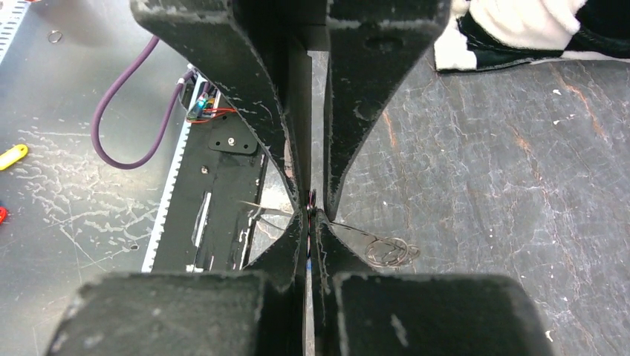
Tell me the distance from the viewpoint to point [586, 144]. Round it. 0.41m
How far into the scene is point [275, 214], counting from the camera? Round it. 0.41m
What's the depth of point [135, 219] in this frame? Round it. 0.42m
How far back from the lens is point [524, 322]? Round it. 0.03m
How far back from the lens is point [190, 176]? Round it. 0.43m
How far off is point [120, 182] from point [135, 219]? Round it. 0.06m
